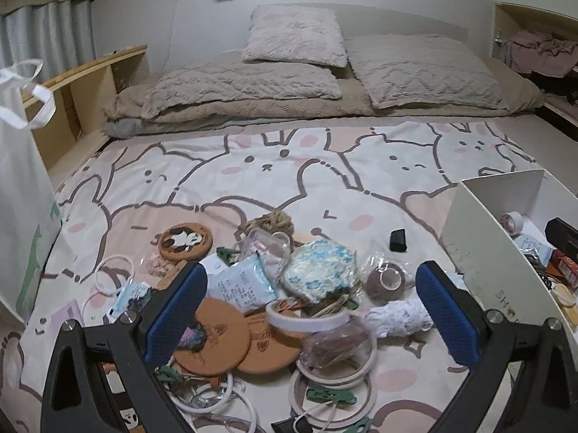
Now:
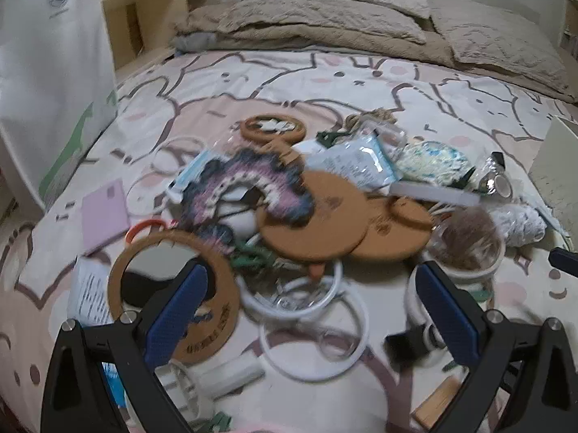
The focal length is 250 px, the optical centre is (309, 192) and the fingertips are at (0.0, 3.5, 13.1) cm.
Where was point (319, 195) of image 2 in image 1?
[209, 324]
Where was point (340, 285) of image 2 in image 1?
[232, 389]
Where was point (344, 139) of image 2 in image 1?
[236, 258]
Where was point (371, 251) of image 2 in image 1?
[252, 366]
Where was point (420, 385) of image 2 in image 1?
out of view
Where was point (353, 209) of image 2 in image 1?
[235, 334]
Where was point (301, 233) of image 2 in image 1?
[199, 356]
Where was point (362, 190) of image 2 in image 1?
[249, 309]
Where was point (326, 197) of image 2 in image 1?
[215, 325]
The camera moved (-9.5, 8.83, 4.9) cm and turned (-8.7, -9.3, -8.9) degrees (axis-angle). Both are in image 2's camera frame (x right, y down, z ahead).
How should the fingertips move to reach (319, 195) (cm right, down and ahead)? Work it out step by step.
Match in image 1: (209, 324)
Lens distortion: too large to triangulate
Estimated depth ≈ 21.7 cm
Right of the camera = (x − centre x) × depth ÷ focal length = (319 − 309) × 21.7 ÷ 250 = 0.9 cm
Down from the camera = (y − centre y) × depth ÷ focal length = (195 − 192) × 21.7 ÷ 250 = 0.3 cm
From the fingertips = (right, down, depth) − fingertips = (0.9, 0.3, 21.7) − (0.0, 3.5, 13.1) = (0.9, -3.2, 8.6) cm
Between the fingers? no
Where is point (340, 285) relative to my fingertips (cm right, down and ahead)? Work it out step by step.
Match in image 1: (232, 389)
Lens distortion: too large to triangulate
Estimated depth ≈ 17.4 cm
Right of the camera ≈ 2.3 cm
Down from the camera ≈ 6.8 cm
From the fingertips = (right, down, depth) − fingertips = (2.3, 6.8, 17.4) − (0.0, 3.5, 13.1) = (2.3, 3.3, 4.3) cm
Between the fingers? no
